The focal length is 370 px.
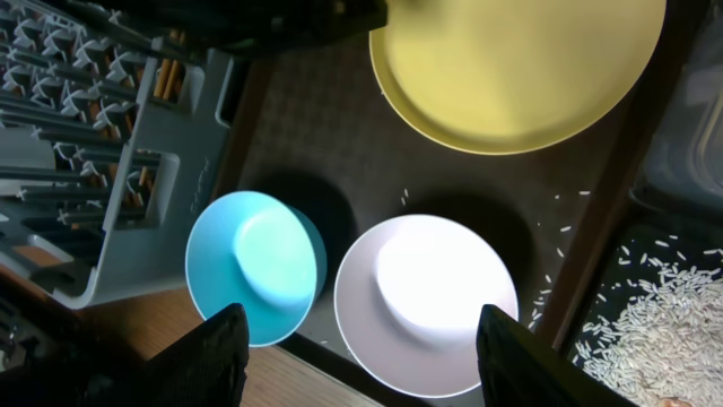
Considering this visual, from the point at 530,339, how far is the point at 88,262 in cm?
37.5

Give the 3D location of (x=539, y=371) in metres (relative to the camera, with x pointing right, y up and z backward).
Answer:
(0.032, -0.030, -0.063)

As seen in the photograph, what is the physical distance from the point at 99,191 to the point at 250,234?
17.8 centimetres

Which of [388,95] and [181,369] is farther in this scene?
[388,95]

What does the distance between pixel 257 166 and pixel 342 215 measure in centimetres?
9.3

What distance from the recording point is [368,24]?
0.737 feet

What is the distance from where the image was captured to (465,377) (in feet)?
0.784

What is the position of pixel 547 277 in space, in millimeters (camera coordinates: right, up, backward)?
(132, -53, -255)

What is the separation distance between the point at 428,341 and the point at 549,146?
0.539 ft

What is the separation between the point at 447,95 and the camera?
27.5cm

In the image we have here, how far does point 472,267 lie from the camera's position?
0.259 metres

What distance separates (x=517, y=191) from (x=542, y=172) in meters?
0.021

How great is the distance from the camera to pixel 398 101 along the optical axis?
0.910 feet

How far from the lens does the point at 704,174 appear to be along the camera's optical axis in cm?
15.8

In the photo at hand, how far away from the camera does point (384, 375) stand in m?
0.253

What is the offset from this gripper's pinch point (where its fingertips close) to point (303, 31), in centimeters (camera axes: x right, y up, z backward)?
(-2.6, 11.8, -8.2)

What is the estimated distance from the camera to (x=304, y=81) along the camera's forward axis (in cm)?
31.5

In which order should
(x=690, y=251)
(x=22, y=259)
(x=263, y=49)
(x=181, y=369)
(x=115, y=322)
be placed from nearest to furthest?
(x=181, y=369) < (x=263, y=49) < (x=690, y=251) < (x=22, y=259) < (x=115, y=322)

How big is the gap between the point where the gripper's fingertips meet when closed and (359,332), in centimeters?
18.2

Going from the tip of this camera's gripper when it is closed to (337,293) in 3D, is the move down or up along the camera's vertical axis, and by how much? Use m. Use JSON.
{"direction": "down", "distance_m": 0.030}

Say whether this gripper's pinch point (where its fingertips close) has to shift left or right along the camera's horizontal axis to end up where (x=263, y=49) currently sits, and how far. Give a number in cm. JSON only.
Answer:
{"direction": "left", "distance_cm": 5.2}

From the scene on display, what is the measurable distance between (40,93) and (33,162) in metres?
0.087

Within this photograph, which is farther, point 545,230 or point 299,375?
point 299,375

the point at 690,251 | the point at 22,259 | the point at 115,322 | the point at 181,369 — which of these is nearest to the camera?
the point at 181,369

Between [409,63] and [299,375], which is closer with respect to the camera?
[409,63]

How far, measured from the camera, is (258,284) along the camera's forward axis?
0.330m

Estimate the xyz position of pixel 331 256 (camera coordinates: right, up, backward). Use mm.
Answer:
(-22, -45, -308)
